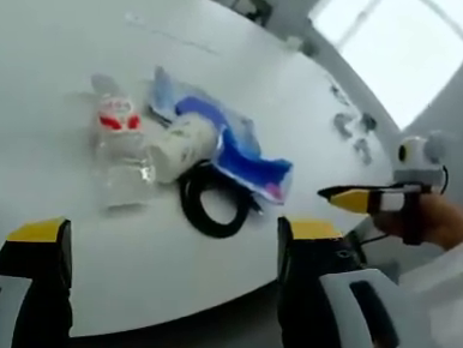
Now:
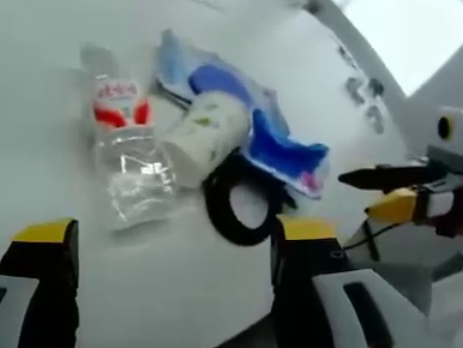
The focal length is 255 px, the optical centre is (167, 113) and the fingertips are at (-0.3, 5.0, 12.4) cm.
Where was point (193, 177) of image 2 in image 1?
[168, 173]
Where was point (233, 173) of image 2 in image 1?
[205, 179]
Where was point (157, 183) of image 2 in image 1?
[141, 173]
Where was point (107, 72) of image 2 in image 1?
[110, 92]
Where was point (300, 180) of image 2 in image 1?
[266, 189]
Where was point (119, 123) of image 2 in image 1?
[116, 126]
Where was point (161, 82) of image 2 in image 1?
[152, 106]
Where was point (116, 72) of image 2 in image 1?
[117, 92]
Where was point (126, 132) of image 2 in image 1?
[121, 135]
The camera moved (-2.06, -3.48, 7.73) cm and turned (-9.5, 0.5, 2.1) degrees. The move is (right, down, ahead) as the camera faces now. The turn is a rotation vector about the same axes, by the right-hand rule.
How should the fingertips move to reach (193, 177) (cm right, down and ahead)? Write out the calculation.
Match in image 1: (168, 173)
Lens distortion: small
Corrected for the turn = (168, 173) rotated by (9.5, -0.5, -2.1) degrees = (167, 130)
Shift in y = 130 - 177 = -47 px
Pixels from centre = 130 - 113 = 17 px
Depth = (focal length · move down - pixels from centre · move ahead) / shift = (255 · (-3.48) - 17 · 7.73) / (-47) = (-887.4 - 131.41) / (-47) = -1018.81 / (-47) = 21.7 cm
Right of the camera = (x - centre x) · depth / focal length = (193 - 167) · 21.7 / 255 = 2.2 cm
Down from the camera = (y - centre y) · depth / focal length = (177 - 113) · 21.7 / 255 = 5.4 cm
Offset = (right, down, depth) - fingertips = (2.2, 5.4, 21.7) - (-0.3, 5.0, 12.4) = (2.5, 0.4, 9.3) cm
Between the fingers? no
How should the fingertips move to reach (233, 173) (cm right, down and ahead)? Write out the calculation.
Match in image 1: (205, 179)
Lens distortion: small
Corrected for the turn = (205, 179) rotated by (9.5, -0.5, -2.1) degrees = (203, 134)
Shift in y = 134 - 173 = -39 px
Pixels from centre = 134 - 113 = 21 px
Depth = (focal length · move down - pixels from centre · move ahead) / shift = (255 · (-3.48) - 21 · 7.73) / (-39) = (-887.4 - 162.33) / (-39) = -1049.73 / (-39) = 26.9 cm
Right of the camera ≈ 7.2 cm
Down from the camera ≈ 6.6 cm
Offset = (right, down, depth) - fingertips = (7.2, 6.6, 26.9) - (-0.3, 5.0, 12.4) = (7.5, 1.6, 14.5) cm
Between the fingers? no
